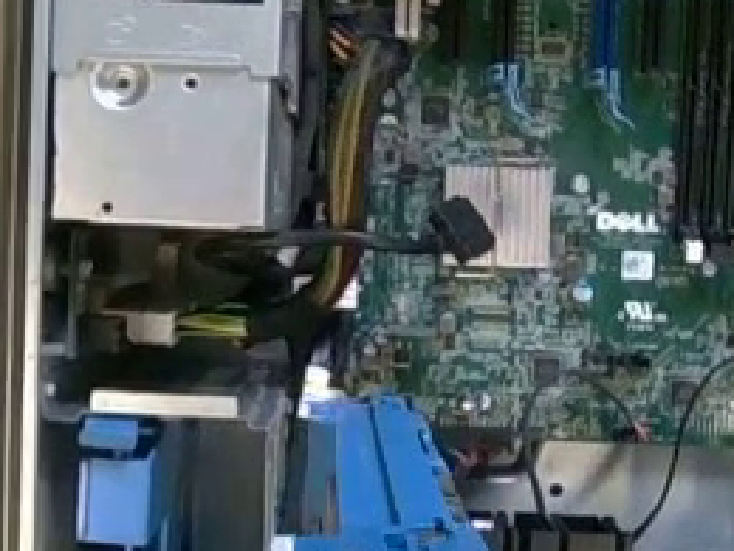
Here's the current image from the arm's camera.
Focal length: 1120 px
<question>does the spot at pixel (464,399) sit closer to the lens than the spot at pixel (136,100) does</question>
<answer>No</answer>
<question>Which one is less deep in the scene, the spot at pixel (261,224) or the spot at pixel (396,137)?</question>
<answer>The spot at pixel (261,224)</answer>
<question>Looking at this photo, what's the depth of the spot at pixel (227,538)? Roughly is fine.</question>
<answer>47 centimeters</answer>
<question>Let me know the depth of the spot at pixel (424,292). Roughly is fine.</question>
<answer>48 centimeters</answer>
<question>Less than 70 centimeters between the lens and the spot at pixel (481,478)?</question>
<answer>Yes</answer>
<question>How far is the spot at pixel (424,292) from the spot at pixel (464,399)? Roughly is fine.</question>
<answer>5 centimeters</answer>
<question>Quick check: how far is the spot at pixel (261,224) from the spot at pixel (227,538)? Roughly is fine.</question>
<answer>19 centimeters</answer>
